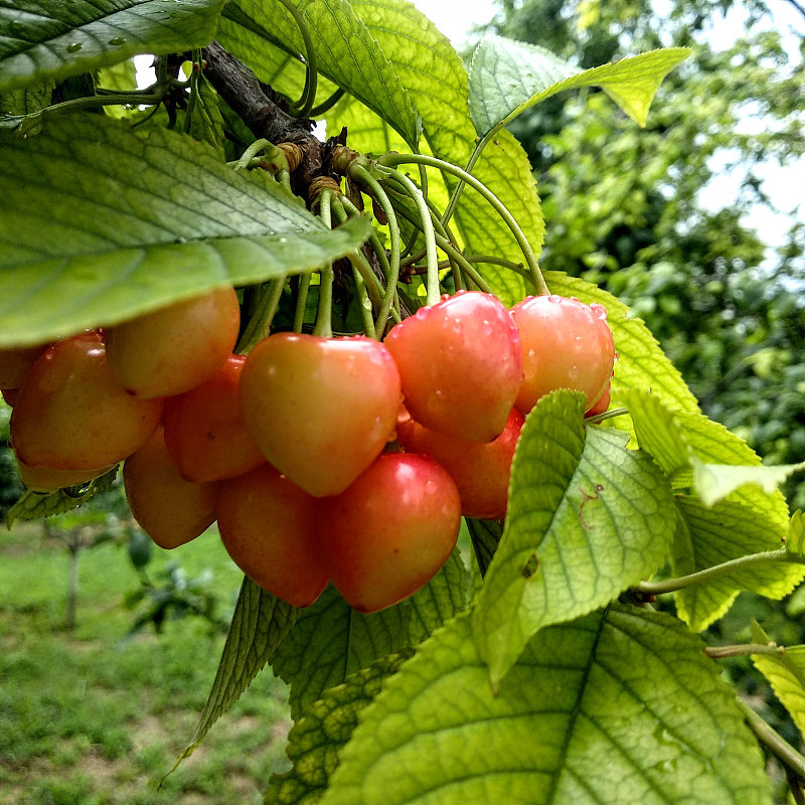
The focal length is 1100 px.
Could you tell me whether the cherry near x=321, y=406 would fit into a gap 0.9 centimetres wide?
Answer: No
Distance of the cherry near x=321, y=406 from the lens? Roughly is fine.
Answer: Roughly 15 centimetres from the viewpoint.
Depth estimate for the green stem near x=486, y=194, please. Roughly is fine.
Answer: Roughly 20 centimetres.
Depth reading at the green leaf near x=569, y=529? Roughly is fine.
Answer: The depth is 15 centimetres.
